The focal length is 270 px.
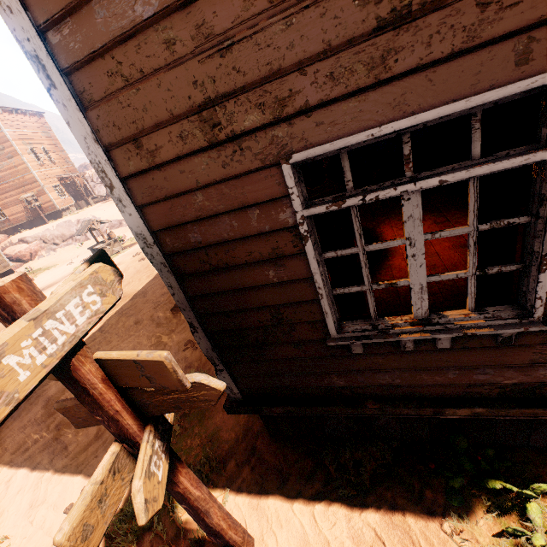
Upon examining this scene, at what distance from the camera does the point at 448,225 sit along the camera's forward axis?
16.8 ft

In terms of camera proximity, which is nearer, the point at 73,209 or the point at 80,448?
the point at 80,448

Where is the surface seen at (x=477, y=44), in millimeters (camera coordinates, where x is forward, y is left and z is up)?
(1246, -929, 1042)

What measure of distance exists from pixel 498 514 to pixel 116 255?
18.2 m

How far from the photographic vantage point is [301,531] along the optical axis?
274 cm

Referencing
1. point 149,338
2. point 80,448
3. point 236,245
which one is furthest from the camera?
point 149,338

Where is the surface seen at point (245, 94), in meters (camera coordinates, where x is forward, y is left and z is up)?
(1.56, 0.16, 1.02)

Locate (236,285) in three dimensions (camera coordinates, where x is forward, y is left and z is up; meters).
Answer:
(2.28, 0.31, -0.10)

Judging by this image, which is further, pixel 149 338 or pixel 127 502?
pixel 149 338

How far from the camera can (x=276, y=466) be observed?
10.9 ft

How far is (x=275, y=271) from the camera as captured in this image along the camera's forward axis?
2.13 m

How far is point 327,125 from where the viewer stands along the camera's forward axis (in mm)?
1543

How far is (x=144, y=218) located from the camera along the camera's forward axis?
7.00ft

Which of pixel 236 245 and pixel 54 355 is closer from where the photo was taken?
pixel 54 355

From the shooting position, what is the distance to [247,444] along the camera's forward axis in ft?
12.1

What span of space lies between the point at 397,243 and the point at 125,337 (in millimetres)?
7624

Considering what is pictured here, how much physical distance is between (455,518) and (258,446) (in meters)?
2.16

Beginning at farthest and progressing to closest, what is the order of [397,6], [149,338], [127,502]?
[149,338] > [127,502] > [397,6]

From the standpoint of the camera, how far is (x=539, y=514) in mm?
2252

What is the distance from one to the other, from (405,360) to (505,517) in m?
1.65

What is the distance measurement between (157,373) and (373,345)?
1704 mm

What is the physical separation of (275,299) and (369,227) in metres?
4.57

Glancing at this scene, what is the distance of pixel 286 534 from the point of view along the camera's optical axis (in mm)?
2742
